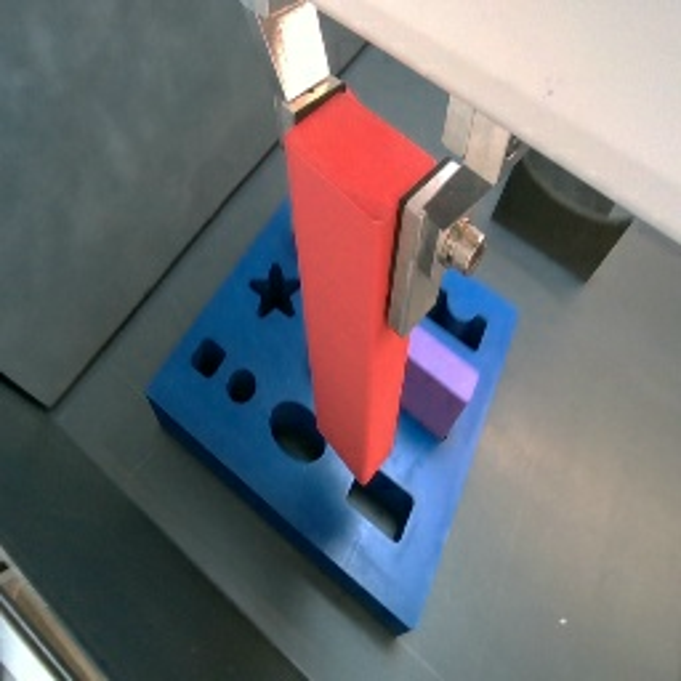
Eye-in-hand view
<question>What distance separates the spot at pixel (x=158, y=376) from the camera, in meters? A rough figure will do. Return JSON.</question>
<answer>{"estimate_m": 0.32}</answer>
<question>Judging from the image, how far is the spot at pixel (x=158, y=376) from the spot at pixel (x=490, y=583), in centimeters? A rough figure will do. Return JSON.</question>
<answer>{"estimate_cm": 29}</answer>
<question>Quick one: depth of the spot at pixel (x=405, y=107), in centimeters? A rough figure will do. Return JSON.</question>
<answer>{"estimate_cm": 56}</answer>
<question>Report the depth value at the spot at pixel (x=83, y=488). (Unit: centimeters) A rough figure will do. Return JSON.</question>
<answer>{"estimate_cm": 28}</answer>
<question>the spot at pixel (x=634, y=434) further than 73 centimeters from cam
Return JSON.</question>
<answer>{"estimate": false}</answer>
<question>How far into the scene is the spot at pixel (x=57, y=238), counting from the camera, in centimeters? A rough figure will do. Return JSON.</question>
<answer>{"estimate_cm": 34}</answer>
